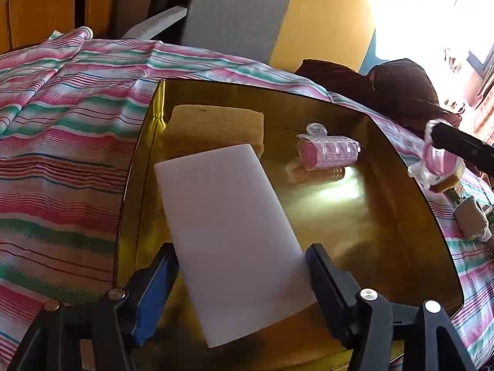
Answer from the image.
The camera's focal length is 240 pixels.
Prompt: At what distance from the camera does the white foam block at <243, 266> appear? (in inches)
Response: 4 in

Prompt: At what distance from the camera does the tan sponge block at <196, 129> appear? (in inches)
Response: 7 in

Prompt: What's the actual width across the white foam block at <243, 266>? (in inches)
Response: 2 in

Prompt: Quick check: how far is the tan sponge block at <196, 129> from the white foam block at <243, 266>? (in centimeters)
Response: 12 cm

